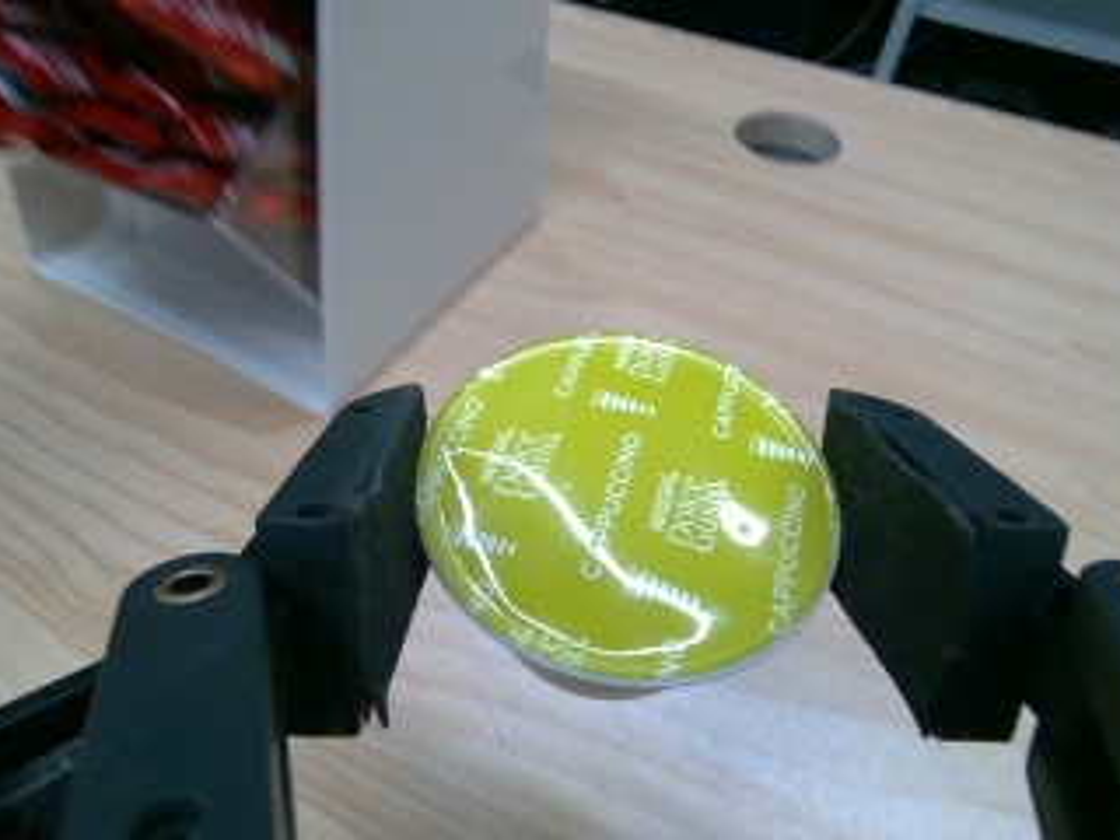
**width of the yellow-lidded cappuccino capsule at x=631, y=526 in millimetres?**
48

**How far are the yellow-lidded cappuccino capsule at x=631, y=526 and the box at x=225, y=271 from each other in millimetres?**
230

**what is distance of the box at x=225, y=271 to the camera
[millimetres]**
268

